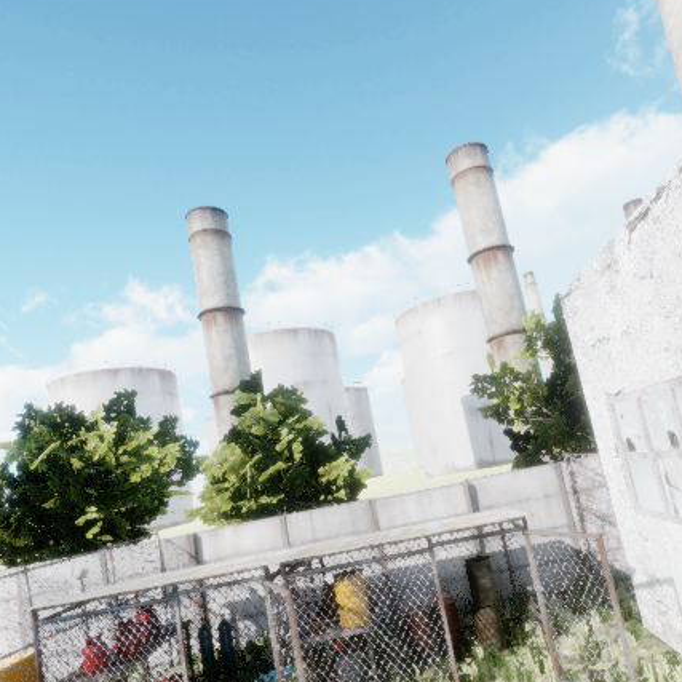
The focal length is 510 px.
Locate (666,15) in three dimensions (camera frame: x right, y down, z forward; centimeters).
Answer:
(1012, -999, 1603)

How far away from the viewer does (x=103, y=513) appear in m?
20.5

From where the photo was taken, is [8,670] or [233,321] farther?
[233,321]

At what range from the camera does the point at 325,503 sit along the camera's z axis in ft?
54.9

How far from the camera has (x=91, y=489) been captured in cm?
2055

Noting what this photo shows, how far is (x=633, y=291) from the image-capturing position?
876cm

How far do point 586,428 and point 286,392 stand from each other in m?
10.9

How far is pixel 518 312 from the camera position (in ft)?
200

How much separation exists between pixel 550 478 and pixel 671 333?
27.9ft

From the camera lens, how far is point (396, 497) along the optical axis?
50.0 ft

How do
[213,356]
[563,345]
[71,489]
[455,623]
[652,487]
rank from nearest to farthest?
1. [652,487]
2. [455,623]
3. [563,345]
4. [71,489]
5. [213,356]

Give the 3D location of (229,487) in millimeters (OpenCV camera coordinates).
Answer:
(-3644, 4924, 16806)

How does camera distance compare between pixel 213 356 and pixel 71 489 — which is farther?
pixel 213 356

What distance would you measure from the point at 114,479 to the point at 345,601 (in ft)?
45.0

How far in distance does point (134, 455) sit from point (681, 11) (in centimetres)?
2429

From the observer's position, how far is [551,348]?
18800mm

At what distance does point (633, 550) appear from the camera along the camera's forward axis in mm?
10537

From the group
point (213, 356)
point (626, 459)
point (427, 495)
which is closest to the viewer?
point (626, 459)

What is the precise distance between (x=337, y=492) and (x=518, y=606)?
22.3 feet

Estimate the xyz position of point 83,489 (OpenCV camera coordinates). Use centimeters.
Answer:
(-1017, 603, 2075)

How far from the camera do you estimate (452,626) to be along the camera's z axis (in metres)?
11.9

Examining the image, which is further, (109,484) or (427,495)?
(109,484)

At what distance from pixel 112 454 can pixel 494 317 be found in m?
49.8
